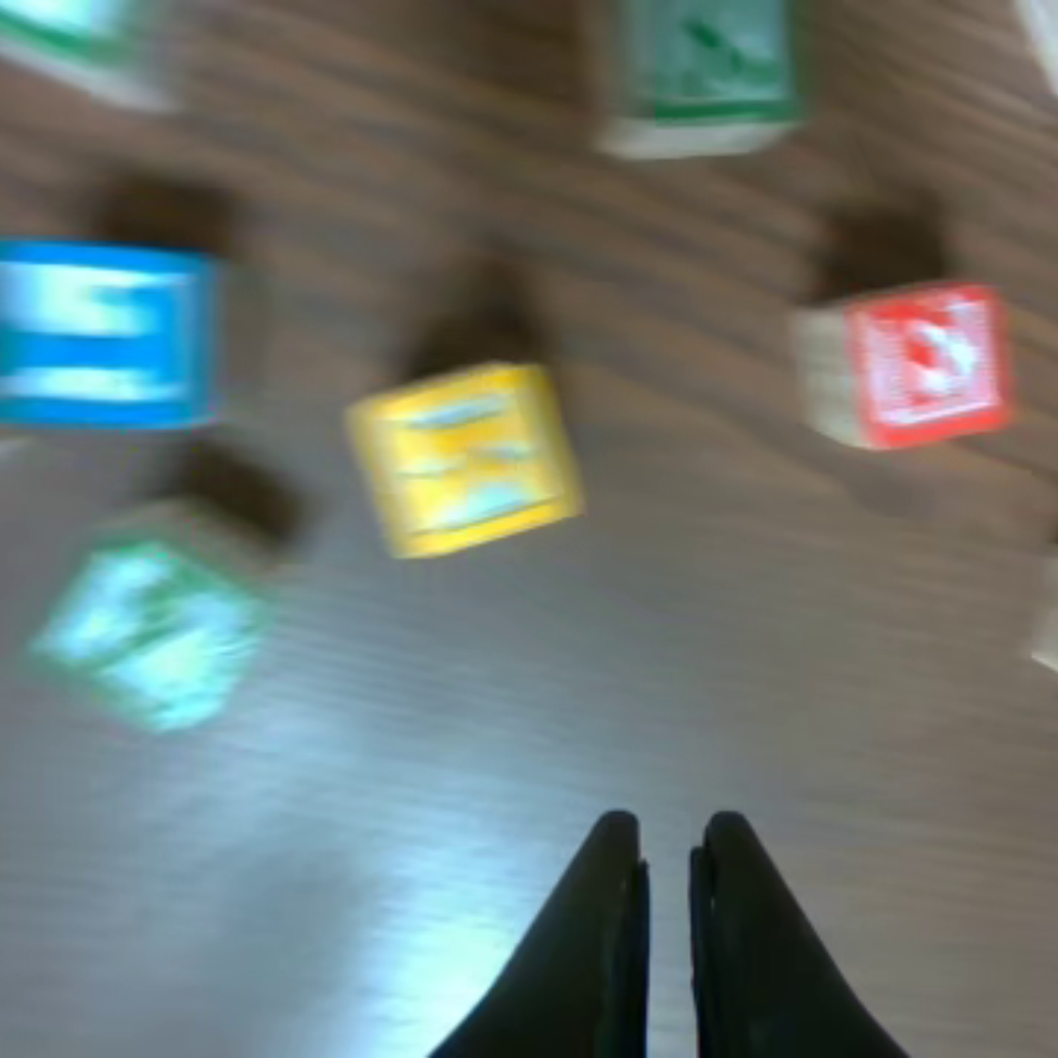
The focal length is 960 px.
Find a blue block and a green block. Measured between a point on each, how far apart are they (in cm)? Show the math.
Blue block: at (89, 318), depth ≈ 16.0 cm
Green block: at (157, 627), depth ≈ 17.2 cm
Offset across the image ≈ 5.4 cm
Depth offset = 17.2 - 16.0 = 1.2 cm
Straight-line distance = √(offset across the image² + depth offset²) = √(5.4² + 1.2²) = 5.5 cm
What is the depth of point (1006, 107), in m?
0.215
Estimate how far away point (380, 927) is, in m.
0.224
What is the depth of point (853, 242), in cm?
21.4
